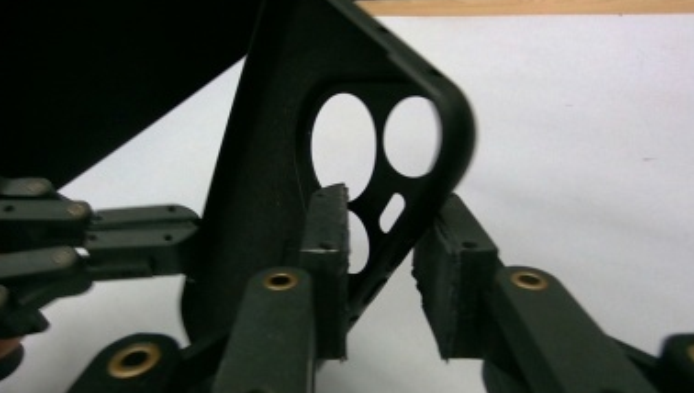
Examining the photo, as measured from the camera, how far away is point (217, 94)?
1.550ft

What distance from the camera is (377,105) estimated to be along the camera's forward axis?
0.10 metres

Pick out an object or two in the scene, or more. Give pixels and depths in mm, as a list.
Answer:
- cutouts (346, 145): 322 mm

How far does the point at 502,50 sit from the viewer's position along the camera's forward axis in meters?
0.35

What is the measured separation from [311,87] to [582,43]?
30.8cm

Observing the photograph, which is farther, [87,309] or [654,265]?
[87,309]

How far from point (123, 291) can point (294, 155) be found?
218 millimetres

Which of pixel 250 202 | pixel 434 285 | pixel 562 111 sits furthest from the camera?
pixel 562 111

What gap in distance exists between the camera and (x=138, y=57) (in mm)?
1012

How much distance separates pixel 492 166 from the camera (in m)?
0.26

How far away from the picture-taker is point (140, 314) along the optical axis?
25.6 centimetres

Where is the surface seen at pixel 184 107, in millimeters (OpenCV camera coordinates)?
(-195, -107, 476)

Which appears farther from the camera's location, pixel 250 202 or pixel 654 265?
pixel 654 265

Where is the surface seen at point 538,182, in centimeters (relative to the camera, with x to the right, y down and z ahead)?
(11.4, -0.8, 23.5)

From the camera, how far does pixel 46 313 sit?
0.931 feet

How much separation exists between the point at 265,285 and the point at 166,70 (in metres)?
1.18

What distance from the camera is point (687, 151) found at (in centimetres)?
22.0

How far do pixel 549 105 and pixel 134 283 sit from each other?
12.55 inches
